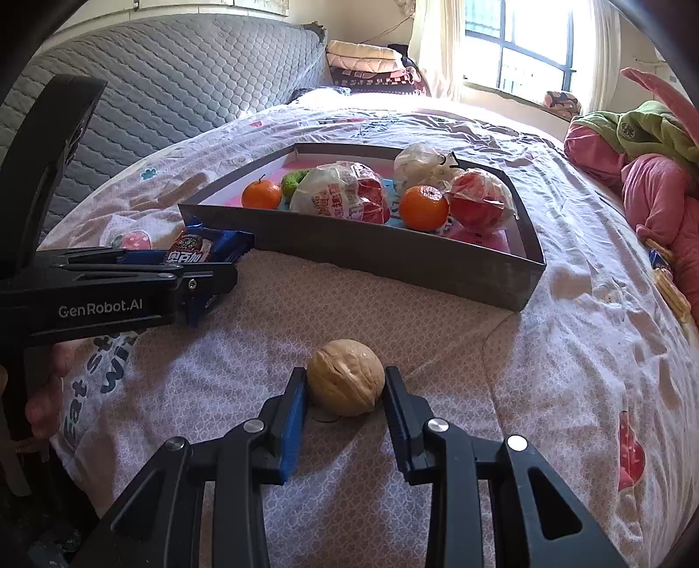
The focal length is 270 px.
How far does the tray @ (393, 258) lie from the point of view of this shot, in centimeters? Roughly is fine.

16 cm

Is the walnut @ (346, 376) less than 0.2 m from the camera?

yes

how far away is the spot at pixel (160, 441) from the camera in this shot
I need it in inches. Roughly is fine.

4 in

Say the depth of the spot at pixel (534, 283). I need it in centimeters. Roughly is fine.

14 cm

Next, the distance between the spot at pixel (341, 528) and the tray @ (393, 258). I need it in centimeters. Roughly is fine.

15 cm

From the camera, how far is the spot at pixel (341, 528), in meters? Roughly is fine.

0.08 m

